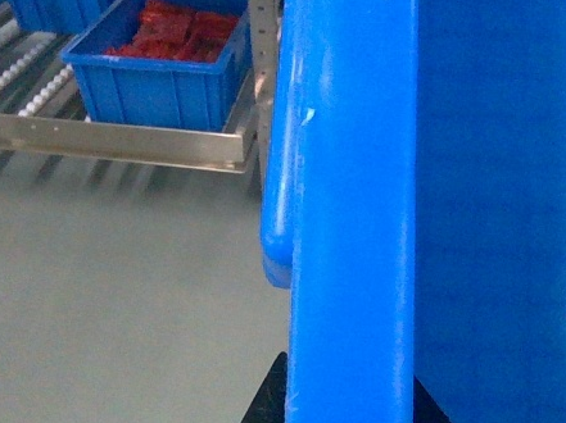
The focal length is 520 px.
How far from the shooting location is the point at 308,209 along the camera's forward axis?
0.07 m

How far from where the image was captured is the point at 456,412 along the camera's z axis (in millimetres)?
192

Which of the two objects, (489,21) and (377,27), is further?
(489,21)

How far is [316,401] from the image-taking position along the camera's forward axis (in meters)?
0.06

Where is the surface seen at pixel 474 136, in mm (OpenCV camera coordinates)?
(84, -33, 231)

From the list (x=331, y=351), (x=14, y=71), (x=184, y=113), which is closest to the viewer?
(x=331, y=351)

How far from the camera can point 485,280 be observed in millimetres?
214

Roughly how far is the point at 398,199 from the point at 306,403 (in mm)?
28

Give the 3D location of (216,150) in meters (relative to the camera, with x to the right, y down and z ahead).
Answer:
(-0.150, -0.137, 1.189)

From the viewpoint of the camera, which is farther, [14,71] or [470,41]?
[14,71]

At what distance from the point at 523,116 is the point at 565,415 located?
0.427ft

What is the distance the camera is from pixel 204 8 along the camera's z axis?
4.864ft

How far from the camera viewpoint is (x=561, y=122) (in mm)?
234

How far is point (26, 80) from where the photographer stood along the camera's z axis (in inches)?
57.66

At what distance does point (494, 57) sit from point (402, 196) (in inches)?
8.13

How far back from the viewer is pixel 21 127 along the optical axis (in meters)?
1.25

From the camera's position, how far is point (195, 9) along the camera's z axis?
4.881ft

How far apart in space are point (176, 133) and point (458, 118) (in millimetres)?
1012

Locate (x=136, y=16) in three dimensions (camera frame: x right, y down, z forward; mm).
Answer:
(-393, -525, 1440)

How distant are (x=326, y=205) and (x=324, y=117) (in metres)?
0.01

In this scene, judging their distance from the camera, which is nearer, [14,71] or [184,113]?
[184,113]

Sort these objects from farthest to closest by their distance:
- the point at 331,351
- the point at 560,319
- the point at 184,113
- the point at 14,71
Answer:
the point at 14,71, the point at 184,113, the point at 560,319, the point at 331,351
